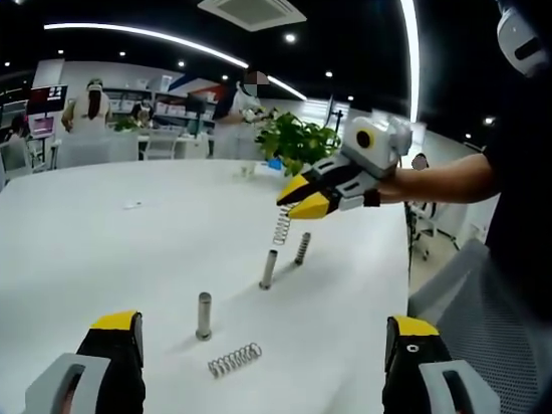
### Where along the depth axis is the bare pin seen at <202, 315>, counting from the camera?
About 16.3cm.

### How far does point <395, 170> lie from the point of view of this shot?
About 27.0cm.

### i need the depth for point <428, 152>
About 376.6cm.

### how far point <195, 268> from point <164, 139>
About 290.6cm.

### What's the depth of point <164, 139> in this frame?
About 257.2cm.

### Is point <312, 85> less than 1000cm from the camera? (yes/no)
Yes.

